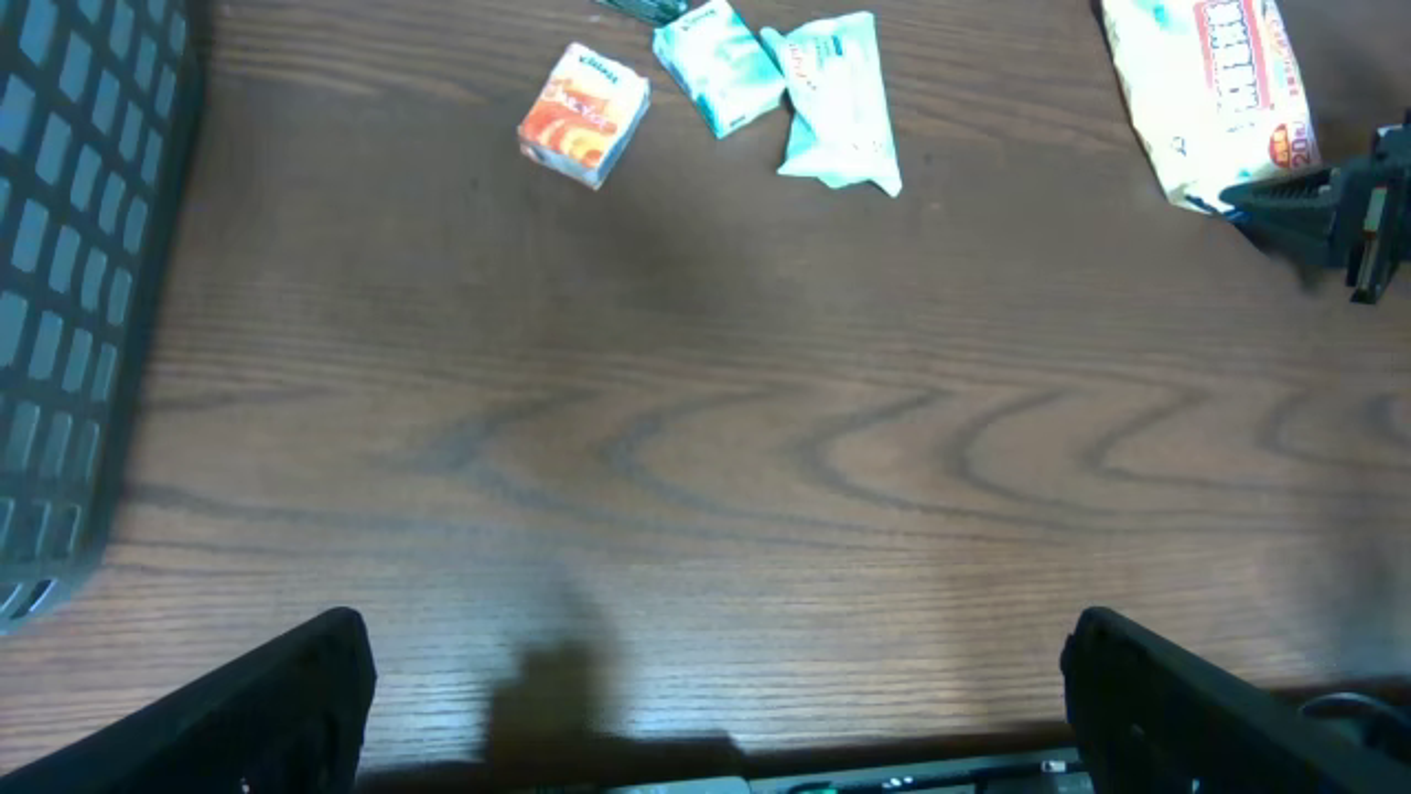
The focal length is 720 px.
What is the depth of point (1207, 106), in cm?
50.4
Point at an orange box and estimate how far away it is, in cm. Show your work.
Location: (596, 98)
Endpoints: (553, 169), (615, 61)
Size in pixels = sqrt((615 - 553)^2 + (169 - 61)^2) = 125 px
True size: about 7.6 cm
Depth = focal length * true size / size in pixels = 720 * 7.6 / 125 = 43.8 cm
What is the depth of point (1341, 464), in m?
0.50
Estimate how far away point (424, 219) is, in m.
0.41
